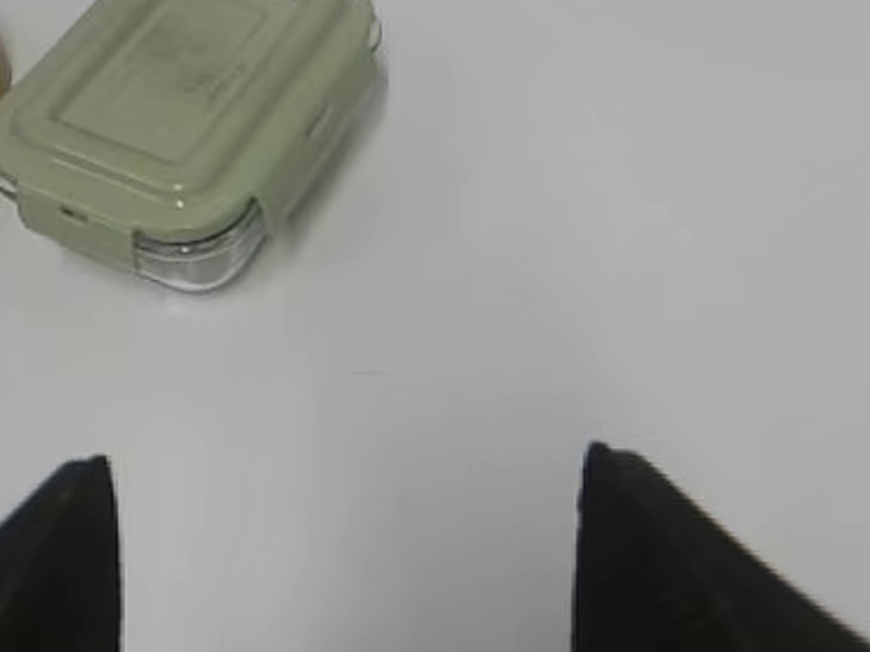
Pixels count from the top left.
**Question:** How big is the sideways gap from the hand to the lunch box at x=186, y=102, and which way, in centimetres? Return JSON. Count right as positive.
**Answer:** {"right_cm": -5.1}

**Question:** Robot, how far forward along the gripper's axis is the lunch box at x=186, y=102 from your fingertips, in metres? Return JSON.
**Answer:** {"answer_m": 0.293}

